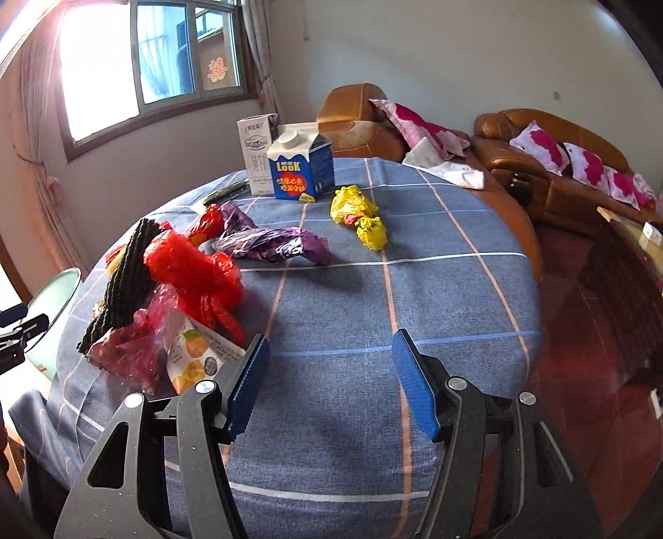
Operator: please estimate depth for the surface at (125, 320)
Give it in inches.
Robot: 5.6 inches
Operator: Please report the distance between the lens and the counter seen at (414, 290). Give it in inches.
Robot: 7.5 inches
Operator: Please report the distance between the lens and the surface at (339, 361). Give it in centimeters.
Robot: 14.9 centimeters
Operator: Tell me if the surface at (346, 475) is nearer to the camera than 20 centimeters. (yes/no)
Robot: yes
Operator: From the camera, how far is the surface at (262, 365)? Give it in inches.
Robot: 4.0 inches
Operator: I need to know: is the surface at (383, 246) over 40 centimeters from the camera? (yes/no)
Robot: no
